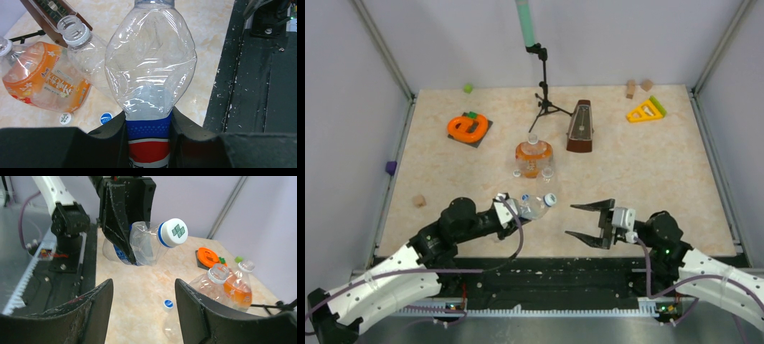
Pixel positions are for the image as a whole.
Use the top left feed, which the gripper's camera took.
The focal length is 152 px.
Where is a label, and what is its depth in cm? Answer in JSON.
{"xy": [148, 129], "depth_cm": 8.8}
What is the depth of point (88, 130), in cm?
33.0
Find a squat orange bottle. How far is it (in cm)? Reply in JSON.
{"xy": [45, 84], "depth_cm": 25.8}
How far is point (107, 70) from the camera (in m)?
0.093
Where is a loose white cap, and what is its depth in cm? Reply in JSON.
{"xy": [65, 118], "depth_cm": 34.2}
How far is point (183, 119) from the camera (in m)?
0.097
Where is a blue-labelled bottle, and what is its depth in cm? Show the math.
Pixel: (150, 70)
Endpoints: (108, 84), (188, 84)
Size in the image = 188 − 108 = 80 px
Real size ≈ 5.0 cm
Depth = focal length × real size ÷ size in the image = 152 × 5.0 ÷ 80 = 9.5 cm
